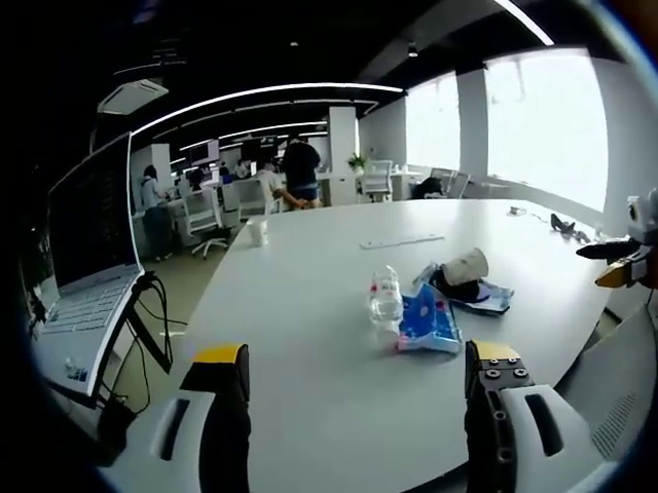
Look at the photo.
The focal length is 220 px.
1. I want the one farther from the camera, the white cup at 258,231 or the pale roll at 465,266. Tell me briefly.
The white cup, I'd say.
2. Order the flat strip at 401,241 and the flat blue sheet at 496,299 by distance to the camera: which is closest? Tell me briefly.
Looks like the flat blue sheet.
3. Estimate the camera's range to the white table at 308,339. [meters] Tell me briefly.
0.326 m from the camera.
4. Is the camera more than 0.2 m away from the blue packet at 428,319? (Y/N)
Y
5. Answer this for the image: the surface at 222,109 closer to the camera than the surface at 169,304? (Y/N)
N
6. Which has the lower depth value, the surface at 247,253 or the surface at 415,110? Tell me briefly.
The surface at 247,253 is in front.
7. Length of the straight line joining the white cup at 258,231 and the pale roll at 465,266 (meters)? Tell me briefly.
Roughly 0.614 m.
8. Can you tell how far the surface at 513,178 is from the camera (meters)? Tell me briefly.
2.037 m.
